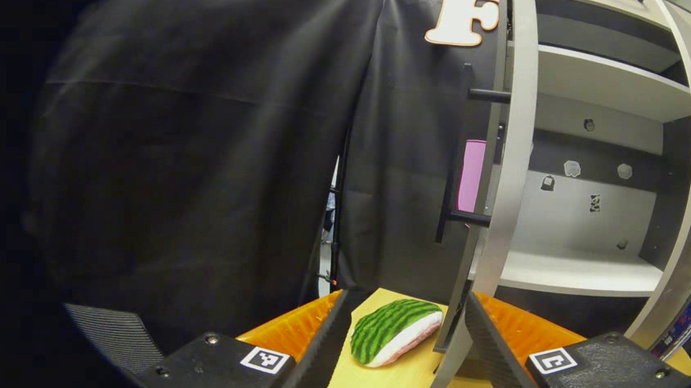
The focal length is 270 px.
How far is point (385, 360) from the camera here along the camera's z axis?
43.7 centimetres

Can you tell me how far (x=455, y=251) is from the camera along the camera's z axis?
69.6cm

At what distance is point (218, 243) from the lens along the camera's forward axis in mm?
514

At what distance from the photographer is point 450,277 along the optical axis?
0.711 meters

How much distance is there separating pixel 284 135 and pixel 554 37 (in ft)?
2.359

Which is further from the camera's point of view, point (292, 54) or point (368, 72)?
point (368, 72)

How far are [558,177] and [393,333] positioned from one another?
55.5cm

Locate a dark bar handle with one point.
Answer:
[457, 153]

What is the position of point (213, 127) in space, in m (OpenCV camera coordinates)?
(-0.280, -0.145, 0.472)

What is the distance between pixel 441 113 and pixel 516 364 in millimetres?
738

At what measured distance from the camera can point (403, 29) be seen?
71.3 centimetres

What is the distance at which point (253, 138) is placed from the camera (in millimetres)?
540

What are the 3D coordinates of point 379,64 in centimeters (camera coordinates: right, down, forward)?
(8.8, -46.6, 73.7)

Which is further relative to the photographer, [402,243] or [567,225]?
[402,243]

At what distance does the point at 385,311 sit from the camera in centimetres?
53.4

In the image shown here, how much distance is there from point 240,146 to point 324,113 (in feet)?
0.882

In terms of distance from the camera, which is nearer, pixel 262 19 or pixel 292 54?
pixel 262 19

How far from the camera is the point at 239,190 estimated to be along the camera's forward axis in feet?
1.767
